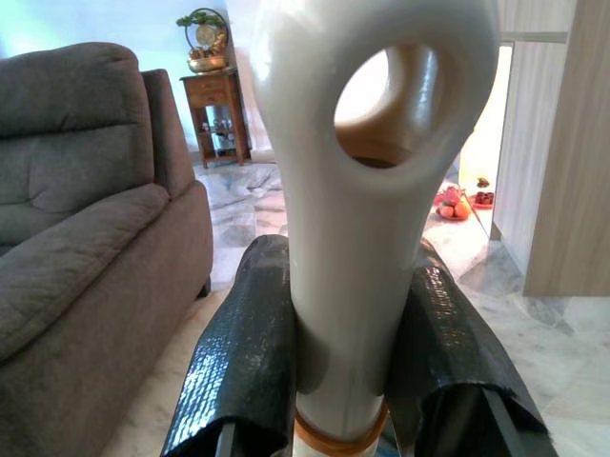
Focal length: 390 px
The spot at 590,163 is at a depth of 109 centimetres.
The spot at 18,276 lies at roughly 81 centimetres from the camera.
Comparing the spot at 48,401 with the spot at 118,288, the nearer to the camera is the spot at 48,401.
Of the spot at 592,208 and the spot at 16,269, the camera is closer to the spot at 16,269.
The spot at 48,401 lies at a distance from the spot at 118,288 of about 26 centimetres.
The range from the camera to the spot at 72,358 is 82 centimetres.
